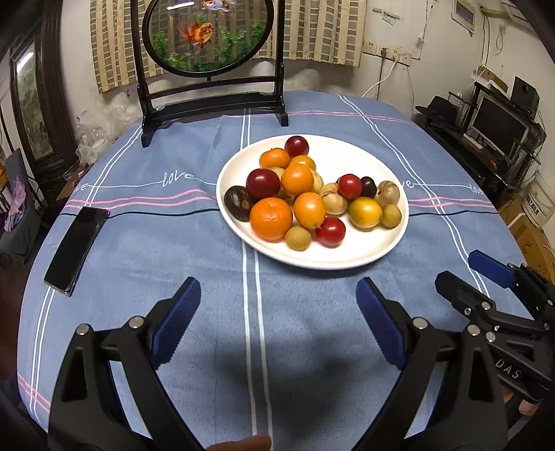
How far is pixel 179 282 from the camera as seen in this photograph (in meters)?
0.205

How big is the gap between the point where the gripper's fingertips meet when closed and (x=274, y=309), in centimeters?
7.9

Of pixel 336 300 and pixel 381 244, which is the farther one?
pixel 381 244

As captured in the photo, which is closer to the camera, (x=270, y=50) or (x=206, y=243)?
(x=206, y=243)

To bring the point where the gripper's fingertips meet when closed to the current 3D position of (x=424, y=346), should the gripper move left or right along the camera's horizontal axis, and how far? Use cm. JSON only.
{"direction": "right", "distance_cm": 5.3}

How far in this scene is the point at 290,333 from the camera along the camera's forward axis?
6.95 inches

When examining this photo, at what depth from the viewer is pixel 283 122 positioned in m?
0.463

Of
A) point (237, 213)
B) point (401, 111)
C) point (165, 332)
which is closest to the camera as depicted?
point (165, 332)

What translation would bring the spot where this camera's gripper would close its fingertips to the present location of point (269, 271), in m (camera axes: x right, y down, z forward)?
(-0.009, 0.020, 0.092)

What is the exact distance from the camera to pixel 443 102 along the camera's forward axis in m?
0.820

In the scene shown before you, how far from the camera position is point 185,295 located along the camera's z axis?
92mm

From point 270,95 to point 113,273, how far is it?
50.2cm

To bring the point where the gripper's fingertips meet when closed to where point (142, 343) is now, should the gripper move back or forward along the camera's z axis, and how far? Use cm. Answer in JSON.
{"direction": "back", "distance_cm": 7.1}

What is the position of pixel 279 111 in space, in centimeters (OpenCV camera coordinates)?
(0.4, -26.8, 47.7)

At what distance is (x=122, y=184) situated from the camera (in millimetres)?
312

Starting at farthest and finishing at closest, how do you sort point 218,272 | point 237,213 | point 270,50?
point 270,50, point 237,213, point 218,272

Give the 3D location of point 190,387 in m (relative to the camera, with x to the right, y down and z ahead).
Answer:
(-0.076, 0.148, 0.133)

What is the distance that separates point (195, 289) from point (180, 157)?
1.068 feet

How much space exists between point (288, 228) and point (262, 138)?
0.261m

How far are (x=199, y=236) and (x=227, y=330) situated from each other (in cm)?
12.0

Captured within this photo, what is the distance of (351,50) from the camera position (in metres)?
0.748

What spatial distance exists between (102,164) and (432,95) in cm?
174.1

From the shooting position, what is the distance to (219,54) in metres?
0.369

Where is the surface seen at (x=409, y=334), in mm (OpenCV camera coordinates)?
(52, 45, 63)

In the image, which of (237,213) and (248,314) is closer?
(248,314)

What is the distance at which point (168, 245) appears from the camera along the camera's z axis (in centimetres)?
23.6

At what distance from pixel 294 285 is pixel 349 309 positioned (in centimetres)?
6.3
